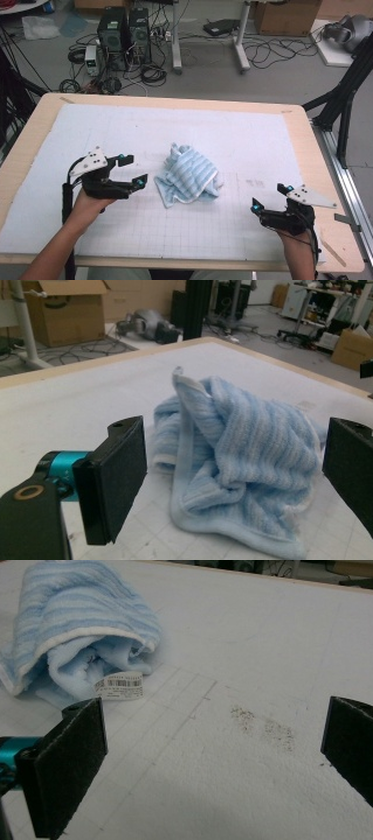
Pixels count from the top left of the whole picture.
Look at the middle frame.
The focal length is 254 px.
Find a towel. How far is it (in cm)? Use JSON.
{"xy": [237, 455], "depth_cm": 20.6}
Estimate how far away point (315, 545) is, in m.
0.200
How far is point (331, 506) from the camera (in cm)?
23.7
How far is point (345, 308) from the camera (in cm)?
323.9
